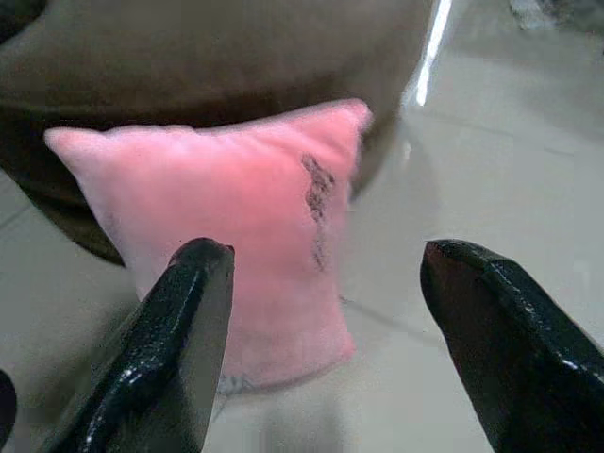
The segment joining the surface at [52, 54] and the surface at [140, 132] has a length of 13.3 centimeters.
From the lens, the surface at [394, 399] is about 50.7 centimeters away.
The surface at [140, 132] lies at roughly 32.5 centimeters from the camera.
The camera sees the surface at [52, 54] at a depth of 36.1 centimeters.
The distance from the camera to the surface at [49, 125] is 37.6 centimeters.
The image puts the surface at [253, 379] at a depth of 45.7 centimeters.
The estimated distance from the surface at [83, 125] to the surface at [140, 262] is 15.0 centimeters.
The estimated depth of the surface at [83, 125] from the camera is 37.3 centimeters.
